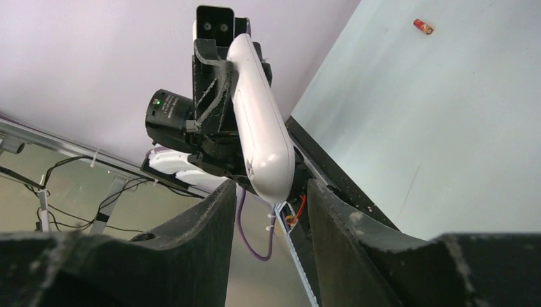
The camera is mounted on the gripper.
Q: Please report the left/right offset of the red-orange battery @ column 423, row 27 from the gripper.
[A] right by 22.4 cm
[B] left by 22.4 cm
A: A
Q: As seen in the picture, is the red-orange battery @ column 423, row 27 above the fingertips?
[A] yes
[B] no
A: A
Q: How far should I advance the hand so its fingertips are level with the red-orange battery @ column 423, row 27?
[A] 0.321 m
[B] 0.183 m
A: A
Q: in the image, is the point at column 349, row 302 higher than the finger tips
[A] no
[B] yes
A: A
